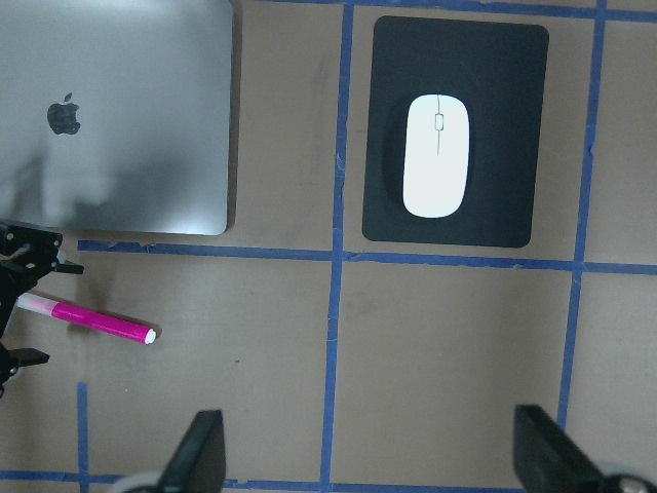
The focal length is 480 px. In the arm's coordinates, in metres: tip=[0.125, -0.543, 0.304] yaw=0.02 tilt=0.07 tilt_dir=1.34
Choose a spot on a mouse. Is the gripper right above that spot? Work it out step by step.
Mouse: pixel (436, 153)
Going straight down, the gripper lands at: (338, 292)
Offset right in the image: about 0.092 m
Offset up in the image: about 0.129 m
Image right, in the arm's axes = (cos(yaw), sin(yaw)) = (cos(0.02), sin(0.02)) = (1.000, 0.020)
Image up, in the arm's axes = (-sin(yaw), cos(yaw)) = (-0.020, 1.000)
Move = offset right * image right + offset up * image up = 0.092 * (1.000, 0.020) + 0.129 * (-0.020, 1.000) = (0.089, 0.131) m
Goal = tip + move = (0.125, -0.543) + (0.089, 0.131) = (0.214, -0.412) m
Distance to move = sqrt(0.089^2 + 0.131^2) = 0.158 m
Lined up (within 0.02 m)? 0.158 >= 0.02, so no
